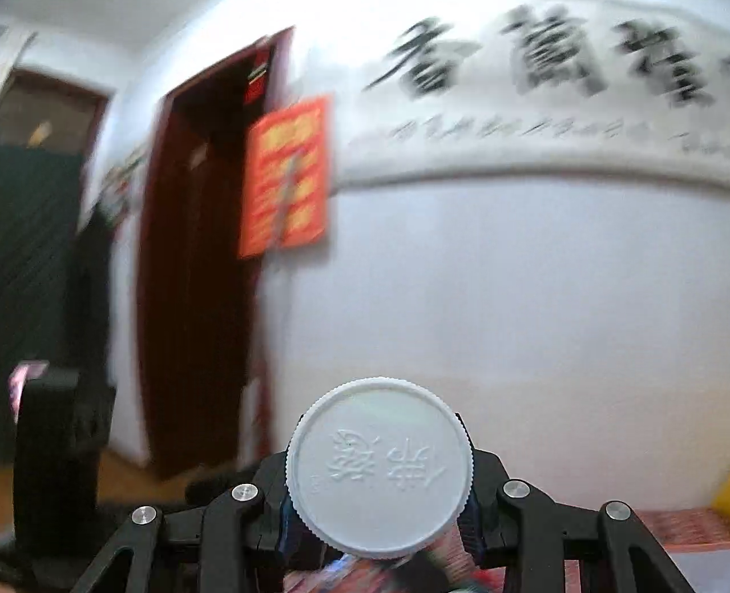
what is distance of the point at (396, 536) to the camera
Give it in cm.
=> 6 cm
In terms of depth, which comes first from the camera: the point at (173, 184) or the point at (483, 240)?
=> the point at (483, 240)
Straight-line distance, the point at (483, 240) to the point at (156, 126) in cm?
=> 179 cm
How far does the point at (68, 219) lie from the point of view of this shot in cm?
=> 232 cm
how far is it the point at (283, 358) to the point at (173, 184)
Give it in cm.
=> 120 cm
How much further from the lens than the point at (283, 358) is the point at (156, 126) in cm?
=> 67 cm
